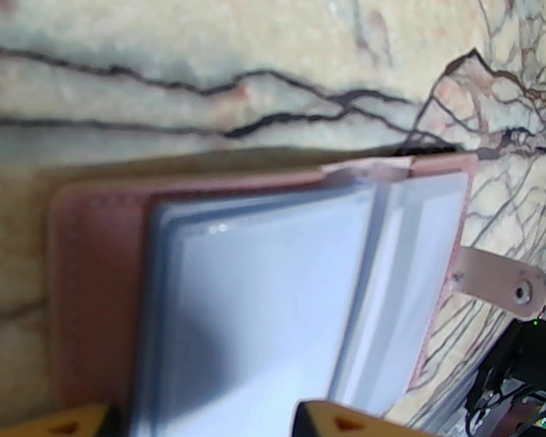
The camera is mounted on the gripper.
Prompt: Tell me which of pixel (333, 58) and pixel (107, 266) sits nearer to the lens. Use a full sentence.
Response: The nearer to the camera, of pixel (333, 58) and pixel (107, 266), is pixel (107, 266).

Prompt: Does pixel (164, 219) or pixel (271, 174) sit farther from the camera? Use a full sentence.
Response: Depth comparison of pixel (164, 219) and pixel (271, 174): the farther is pixel (271, 174).

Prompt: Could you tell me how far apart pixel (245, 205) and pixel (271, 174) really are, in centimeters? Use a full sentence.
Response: distance from pixel (245, 205) to pixel (271, 174) is roughly 1.9 cm

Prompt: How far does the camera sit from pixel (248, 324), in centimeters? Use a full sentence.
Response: The depth of pixel (248, 324) is 9.7 cm.

